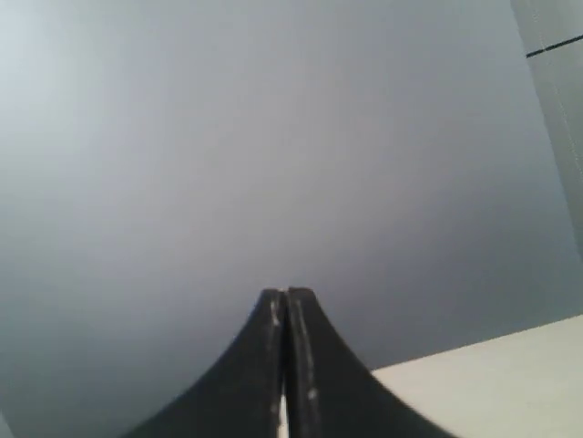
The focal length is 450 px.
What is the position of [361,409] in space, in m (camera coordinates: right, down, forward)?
(0.010, 0.030, 0.066)

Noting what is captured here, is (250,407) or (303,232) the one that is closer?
(250,407)

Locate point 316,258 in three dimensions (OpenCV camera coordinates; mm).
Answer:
(55, 120, 928)

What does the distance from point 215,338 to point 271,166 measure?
38.2 centimetres

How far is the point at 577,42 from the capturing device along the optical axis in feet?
2.890

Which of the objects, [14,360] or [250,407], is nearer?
[250,407]

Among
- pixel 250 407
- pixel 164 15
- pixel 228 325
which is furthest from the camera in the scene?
pixel 228 325

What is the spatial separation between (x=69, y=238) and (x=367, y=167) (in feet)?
2.040

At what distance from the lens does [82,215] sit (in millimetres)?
914

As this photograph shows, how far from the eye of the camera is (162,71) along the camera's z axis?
0.884m

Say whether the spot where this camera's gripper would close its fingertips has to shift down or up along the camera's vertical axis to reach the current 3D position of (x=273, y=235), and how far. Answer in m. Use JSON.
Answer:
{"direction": "down", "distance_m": 0.041}

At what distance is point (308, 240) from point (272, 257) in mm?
82

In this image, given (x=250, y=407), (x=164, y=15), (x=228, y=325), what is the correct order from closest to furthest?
(x=250, y=407) → (x=164, y=15) → (x=228, y=325)

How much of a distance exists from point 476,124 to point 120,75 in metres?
0.712

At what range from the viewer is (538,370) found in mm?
583

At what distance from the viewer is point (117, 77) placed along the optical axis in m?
0.883

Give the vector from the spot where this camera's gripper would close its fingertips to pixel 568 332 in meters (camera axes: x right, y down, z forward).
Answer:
(0.391, 0.153, 0.516)

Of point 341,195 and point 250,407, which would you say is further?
point 341,195

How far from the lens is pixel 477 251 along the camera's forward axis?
93.5cm

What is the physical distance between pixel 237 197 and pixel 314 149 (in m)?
0.185

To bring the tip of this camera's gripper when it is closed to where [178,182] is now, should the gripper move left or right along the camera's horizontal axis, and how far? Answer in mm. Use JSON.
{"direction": "left", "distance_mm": 226}

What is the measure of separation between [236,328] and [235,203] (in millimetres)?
265

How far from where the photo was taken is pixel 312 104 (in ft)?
2.942

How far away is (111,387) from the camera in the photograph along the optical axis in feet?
3.164

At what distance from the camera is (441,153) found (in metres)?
0.912

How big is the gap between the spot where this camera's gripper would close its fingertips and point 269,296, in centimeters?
1.4

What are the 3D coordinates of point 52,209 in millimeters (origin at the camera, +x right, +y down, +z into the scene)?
(-477, 18, 909)
